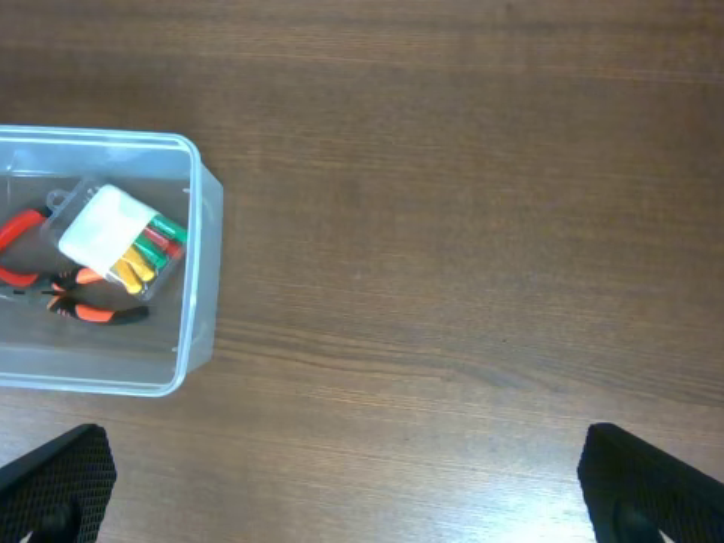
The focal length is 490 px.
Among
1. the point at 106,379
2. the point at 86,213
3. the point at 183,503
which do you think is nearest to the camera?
the point at 106,379

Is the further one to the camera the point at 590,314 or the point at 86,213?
the point at 590,314

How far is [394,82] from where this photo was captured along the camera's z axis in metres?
0.442

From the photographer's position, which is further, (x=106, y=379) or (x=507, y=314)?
(x=507, y=314)

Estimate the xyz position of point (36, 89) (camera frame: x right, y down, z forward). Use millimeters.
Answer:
(-311, -174, 449)

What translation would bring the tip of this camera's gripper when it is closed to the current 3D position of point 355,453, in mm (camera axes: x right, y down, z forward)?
(-2, 124, 331)

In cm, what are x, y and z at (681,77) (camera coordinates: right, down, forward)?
(27.9, -16.9, 43.7)

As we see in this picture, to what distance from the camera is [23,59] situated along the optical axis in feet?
1.479

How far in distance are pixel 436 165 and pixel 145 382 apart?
11.73 inches

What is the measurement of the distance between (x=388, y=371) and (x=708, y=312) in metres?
0.276

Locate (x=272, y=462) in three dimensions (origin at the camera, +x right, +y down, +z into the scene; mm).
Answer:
(-79, 168, 427)

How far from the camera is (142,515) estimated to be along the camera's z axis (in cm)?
42.7

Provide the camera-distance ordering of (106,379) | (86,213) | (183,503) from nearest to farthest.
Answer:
(106,379), (86,213), (183,503)

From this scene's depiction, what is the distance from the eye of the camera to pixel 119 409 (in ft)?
1.416

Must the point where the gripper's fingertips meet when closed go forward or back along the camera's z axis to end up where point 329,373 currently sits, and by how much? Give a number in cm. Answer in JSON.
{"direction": "forward", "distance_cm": 33.5}

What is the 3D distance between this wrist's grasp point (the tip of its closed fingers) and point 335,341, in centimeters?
33.8

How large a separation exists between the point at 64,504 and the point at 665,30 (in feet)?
1.778

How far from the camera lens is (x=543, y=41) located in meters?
0.441

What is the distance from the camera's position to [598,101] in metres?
0.437

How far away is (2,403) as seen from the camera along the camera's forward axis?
434 mm

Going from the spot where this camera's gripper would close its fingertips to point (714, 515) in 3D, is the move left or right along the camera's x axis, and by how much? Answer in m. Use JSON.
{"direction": "right", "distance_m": 0.049}

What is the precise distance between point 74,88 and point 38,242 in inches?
5.89

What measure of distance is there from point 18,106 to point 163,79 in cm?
14.4

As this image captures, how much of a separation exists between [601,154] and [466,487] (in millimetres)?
311

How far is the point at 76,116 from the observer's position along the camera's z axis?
0.447m

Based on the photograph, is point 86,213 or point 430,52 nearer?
point 86,213

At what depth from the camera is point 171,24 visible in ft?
1.475
